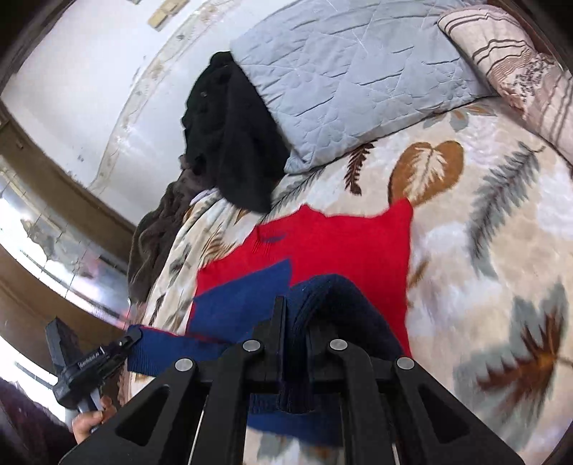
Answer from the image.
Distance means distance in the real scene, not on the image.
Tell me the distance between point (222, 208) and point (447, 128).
56.7 centimetres
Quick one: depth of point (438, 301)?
16.0 centimetres
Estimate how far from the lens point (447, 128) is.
25.2 centimetres
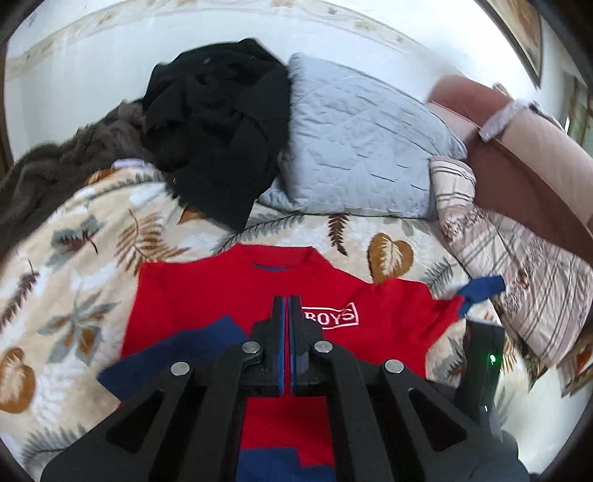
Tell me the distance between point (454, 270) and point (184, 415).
58.2 centimetres
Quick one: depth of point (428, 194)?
52.6 centimetres
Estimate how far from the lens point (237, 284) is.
30.6 centimetres
